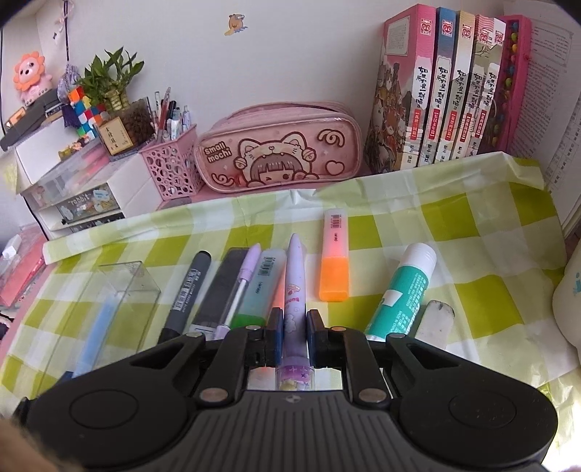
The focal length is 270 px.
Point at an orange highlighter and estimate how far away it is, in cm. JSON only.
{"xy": [333, 285], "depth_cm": 20.7}
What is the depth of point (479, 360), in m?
0.144
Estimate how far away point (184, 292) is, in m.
0.226
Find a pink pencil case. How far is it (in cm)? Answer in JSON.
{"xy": [267, 145], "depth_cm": 31.2}
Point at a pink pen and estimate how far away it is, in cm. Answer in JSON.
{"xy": [253, 254], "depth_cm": 24.8}
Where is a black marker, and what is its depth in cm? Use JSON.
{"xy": [180, 310], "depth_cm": 21.2}
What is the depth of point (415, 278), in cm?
18.1
